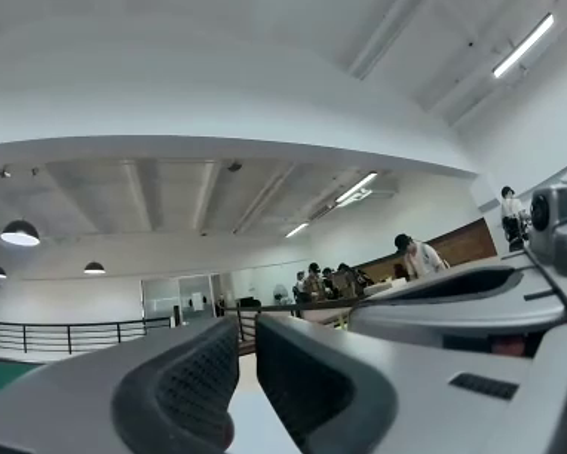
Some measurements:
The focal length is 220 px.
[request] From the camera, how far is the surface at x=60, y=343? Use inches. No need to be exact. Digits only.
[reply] 138
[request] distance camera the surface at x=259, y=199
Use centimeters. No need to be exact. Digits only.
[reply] 479
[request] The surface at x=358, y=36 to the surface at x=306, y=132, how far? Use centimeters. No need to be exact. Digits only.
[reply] 176
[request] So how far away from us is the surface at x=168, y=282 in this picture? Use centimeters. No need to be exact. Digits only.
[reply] 549
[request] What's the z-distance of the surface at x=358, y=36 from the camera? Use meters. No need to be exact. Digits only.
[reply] 2.14
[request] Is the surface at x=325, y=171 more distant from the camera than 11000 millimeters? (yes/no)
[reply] No.
